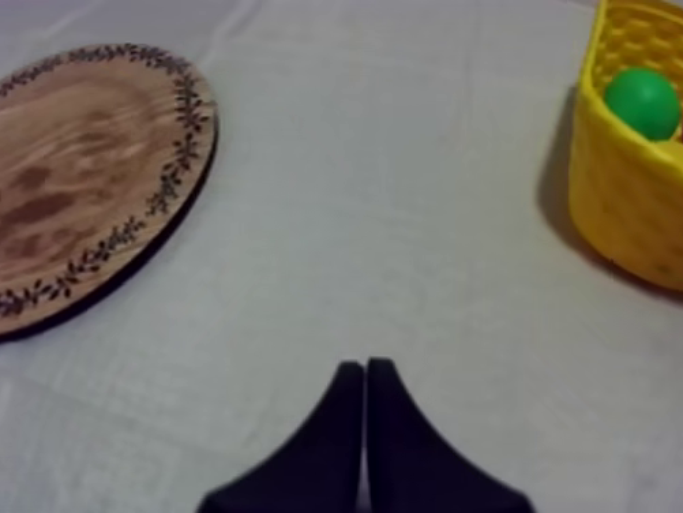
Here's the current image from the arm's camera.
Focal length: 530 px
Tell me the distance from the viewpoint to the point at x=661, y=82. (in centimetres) 32.6
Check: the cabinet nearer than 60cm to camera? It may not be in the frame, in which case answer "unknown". unknown
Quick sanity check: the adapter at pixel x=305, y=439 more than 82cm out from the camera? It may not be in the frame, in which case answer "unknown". unknown
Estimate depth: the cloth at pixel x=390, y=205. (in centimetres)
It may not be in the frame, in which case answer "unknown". 33.0
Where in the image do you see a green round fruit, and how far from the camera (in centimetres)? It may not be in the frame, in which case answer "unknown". x=642, y=103, 32.3cm
